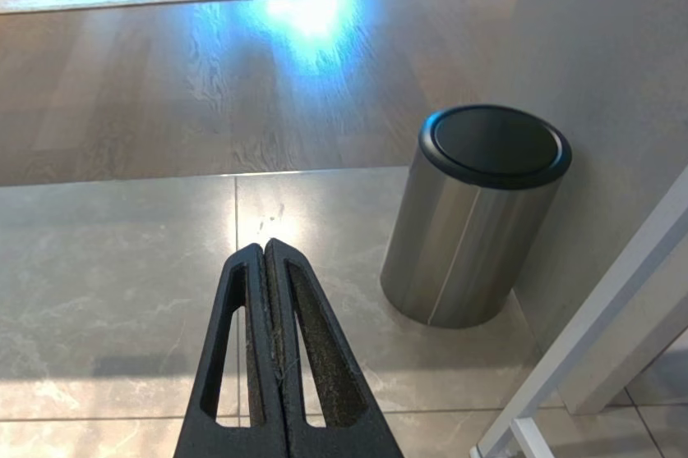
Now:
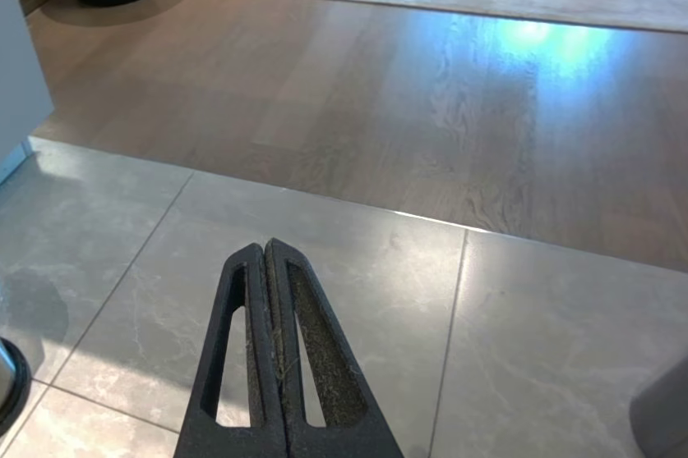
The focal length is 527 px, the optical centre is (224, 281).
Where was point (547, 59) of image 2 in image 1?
[276, 26]
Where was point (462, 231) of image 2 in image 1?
[232, 179]
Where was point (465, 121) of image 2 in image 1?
[219, 90]
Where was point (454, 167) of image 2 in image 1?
[217, 129]
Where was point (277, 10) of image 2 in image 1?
[34, 27]
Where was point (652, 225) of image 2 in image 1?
[374, 137]
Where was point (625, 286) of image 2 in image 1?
[363, 187]
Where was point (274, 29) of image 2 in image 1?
[35, 45]
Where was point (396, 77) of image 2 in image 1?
[154, 65]
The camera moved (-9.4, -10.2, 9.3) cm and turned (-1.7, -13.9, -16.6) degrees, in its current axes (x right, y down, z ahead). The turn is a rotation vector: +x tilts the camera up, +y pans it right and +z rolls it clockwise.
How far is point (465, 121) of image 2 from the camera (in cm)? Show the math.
Same point in image 1: (219, 90)
Lens distortion: small
Corrected for the turn = (219, 90) rotated by (1.7, 13.9, 16.6) degrees = (409, 90)
Shift in x = 409 - 465 = -56 px
Pixels from centre = 409 - 224 = 185 px
Depth = (focal length * move right - pixels from centre * move ahead) / shift = (527 * (-9.4) - 185 * 9.3) / (-56) = (-4953.8 - 1720.5) / (-56) = -6674.3 / (-56) = 119.2 cm
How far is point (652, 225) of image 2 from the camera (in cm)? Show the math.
Same point in image 1: (374, 137)
Lens distortion: too large to triangulate
Estimated depth ≈ 94.3 cm
